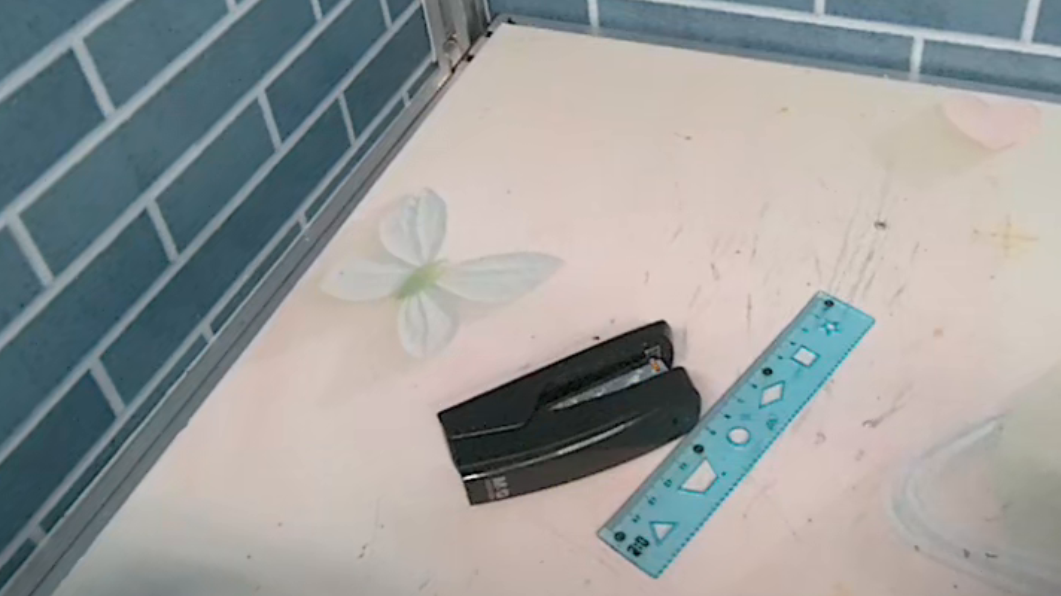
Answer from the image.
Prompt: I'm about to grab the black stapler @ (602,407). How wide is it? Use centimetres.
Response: Around 4.3 cm, I'd say.

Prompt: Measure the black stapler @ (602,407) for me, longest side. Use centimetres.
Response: That's around 9.6 cm.

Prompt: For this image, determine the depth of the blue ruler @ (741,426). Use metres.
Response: Looks like 0.417 m.

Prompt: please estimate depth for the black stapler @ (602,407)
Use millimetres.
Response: 399 mm.

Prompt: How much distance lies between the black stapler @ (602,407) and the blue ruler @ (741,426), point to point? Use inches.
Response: Roughly 2.4 in.

